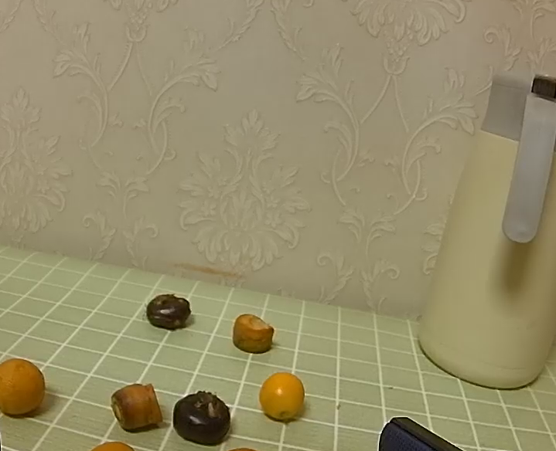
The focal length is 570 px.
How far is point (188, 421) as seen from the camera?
36.1 centimetres

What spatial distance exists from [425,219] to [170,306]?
0.284 metres

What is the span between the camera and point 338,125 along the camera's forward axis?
589mm

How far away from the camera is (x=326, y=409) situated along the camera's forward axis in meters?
0.427

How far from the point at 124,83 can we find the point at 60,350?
29.9 centimetres

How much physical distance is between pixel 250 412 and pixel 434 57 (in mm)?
389

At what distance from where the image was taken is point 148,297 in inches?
22.10

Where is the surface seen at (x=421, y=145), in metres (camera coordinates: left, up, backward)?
(-0.149, 0.084, -0.586)

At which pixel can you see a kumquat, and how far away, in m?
(283, 396), 0.396 m

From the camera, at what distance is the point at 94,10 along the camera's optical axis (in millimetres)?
575

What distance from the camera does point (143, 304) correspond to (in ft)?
1.788

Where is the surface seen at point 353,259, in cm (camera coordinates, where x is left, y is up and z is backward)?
(-8.2, -3.6, -62.5)

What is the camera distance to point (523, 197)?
405mm

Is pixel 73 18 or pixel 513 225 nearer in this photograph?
pixel 513 225

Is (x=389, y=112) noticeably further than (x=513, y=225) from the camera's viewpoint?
Yes

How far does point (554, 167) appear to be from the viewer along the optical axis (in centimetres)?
43.6

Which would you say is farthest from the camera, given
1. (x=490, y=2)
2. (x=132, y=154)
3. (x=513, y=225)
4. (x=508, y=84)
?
(x=132, y=154)

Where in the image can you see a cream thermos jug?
[513, 244]

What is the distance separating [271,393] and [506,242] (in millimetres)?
229
